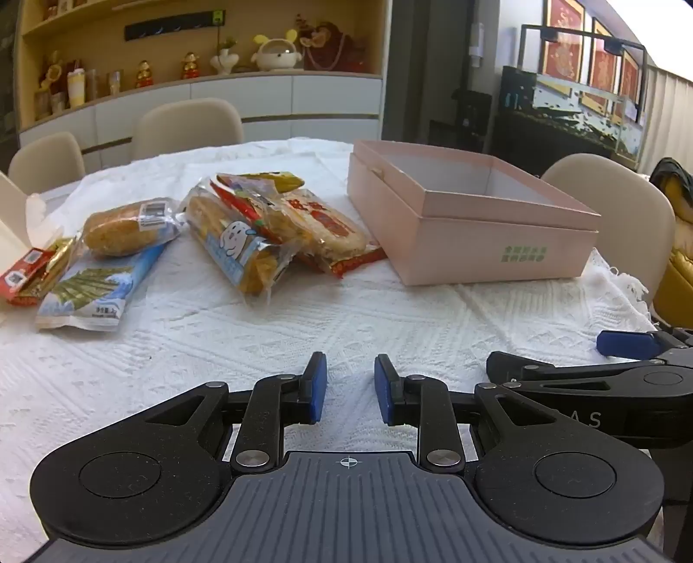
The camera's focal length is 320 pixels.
Relative to the camera, the surface at (243, 411) sits at a depth of 84 mm.
From the viewpoint of this photo, the surface at (500, 81) is 1671 mm away.
The surface at (191, 260) and the surface at (500, 81) sit about 2316 mm from each other.
Looking through the camera, the surface at (286, 14) is about 1077 mm away.
The scene depth at the surface at (191, 260) is 213 mm.
From the viewpoint of this photo, the surface at (392, 231) is 235 mm away.
A straight line from the surface at (409, 28) to the surface at (286, 14) would be 1675 mm long.
